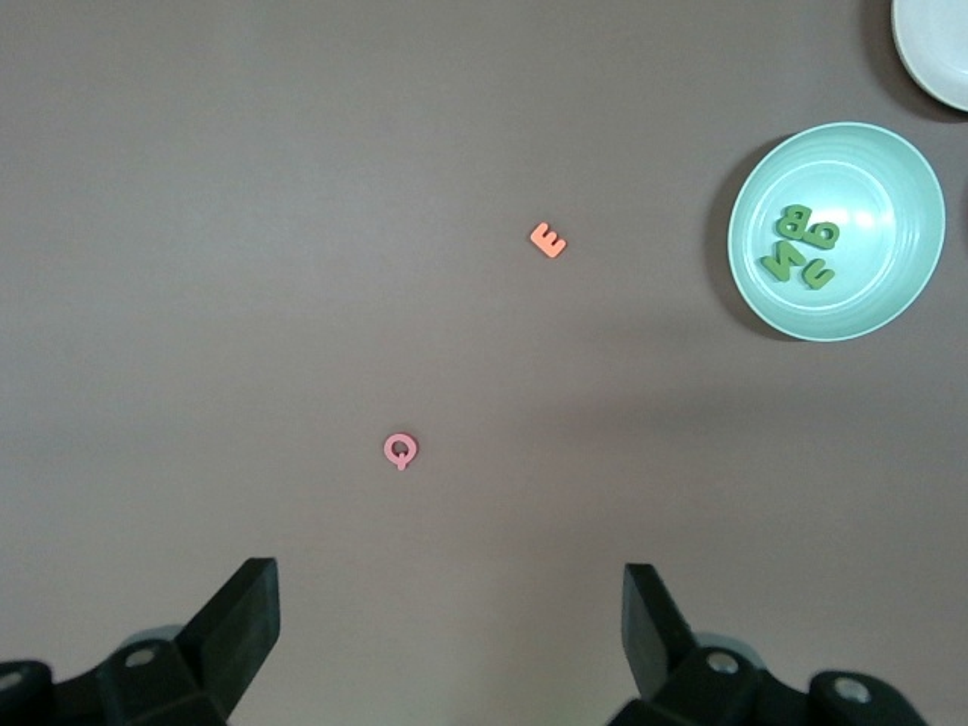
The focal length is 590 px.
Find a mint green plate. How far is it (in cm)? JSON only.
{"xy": [838, 215], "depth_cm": 55.6}
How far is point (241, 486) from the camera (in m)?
0.62
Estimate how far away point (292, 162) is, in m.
0.56
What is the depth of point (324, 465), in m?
0.62
